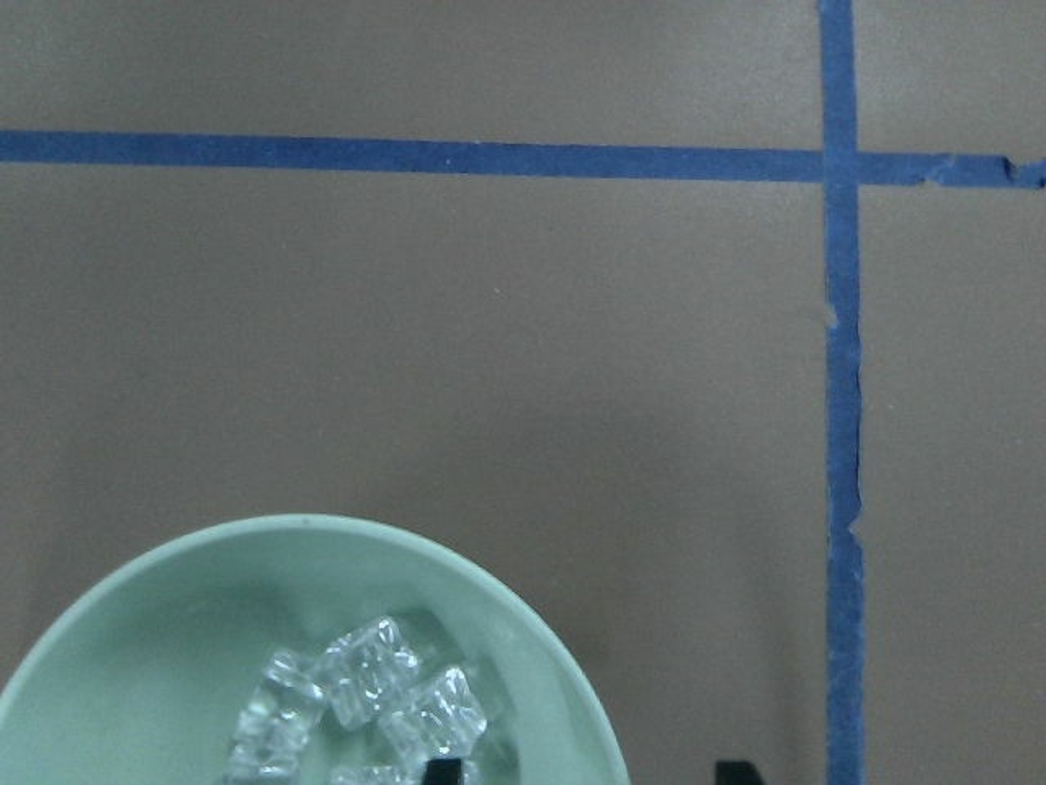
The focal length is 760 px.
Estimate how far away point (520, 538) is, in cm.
20.8
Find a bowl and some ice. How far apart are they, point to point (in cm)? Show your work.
Bowl: pixel (128, 694), depth ≈ 17.7 cm
Ice: pixel (365, 671), depth ≈ 19.7 cm
Gap in the image plane ≈ 5.2 cm
Depth gap = 19.7 - 17.7 = 2.0 cm
Total distance = √(gap in the image plane² + depth gap²) = √(5.2² + 2.0²) = 5.6 cm
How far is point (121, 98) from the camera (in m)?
0.226
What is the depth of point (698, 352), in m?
0.213
